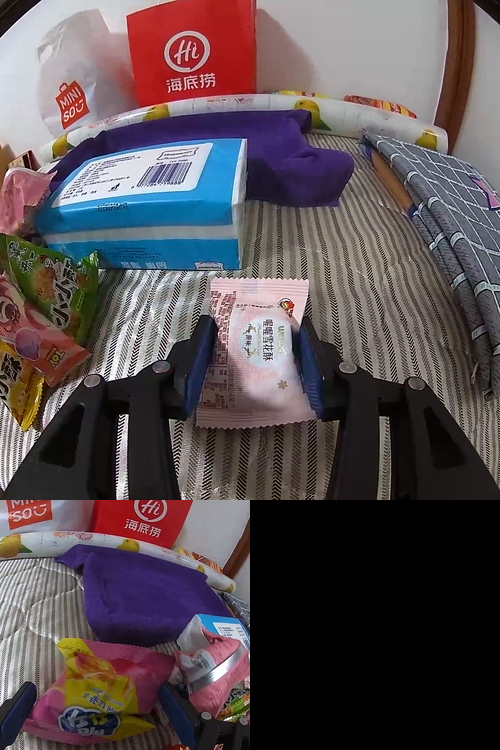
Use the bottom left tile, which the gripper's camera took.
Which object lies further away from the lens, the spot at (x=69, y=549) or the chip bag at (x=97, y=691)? The spot at (x=69, y=549)
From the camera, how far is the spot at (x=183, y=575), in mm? Around 380 mm
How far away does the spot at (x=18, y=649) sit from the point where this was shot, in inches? Around 5.1 in
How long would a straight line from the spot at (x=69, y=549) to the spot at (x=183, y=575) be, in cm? Around 29.0 cm
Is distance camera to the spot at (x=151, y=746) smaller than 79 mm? No
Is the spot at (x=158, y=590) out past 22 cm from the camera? Yes
